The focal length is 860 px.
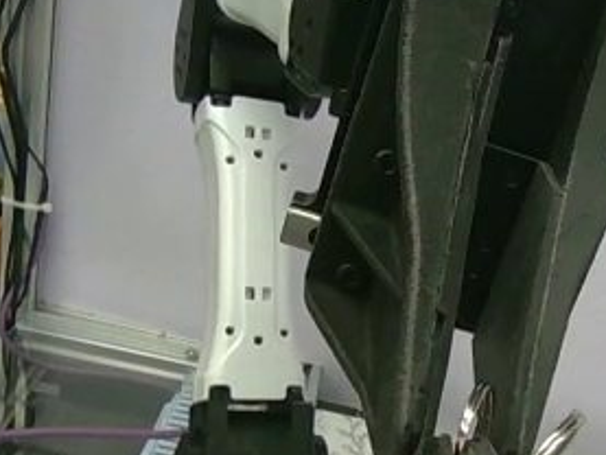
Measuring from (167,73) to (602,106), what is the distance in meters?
0.64

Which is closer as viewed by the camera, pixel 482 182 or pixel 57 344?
pixel 482 182

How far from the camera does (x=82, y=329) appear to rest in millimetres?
864

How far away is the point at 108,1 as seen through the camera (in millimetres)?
774

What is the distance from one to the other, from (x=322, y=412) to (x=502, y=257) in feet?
2.09

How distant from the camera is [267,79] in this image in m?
0.57

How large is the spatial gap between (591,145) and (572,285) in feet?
0.10

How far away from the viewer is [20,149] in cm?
81.4

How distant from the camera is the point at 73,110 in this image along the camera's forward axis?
2.666 feet

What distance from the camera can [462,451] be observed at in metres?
0.13

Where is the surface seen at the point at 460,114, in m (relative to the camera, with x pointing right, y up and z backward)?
(0.033, 0.023, -0.178)

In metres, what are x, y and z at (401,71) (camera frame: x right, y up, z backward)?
(0.021, 0.032, -0.182)

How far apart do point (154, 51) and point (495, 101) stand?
63.5 centimetres

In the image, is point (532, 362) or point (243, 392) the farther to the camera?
point (243, 392)

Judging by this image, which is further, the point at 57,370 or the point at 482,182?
the point at 57,370

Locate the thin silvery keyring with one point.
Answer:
[480,410]

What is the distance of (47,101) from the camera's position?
80.8 centimetres

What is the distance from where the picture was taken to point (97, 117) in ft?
2.66
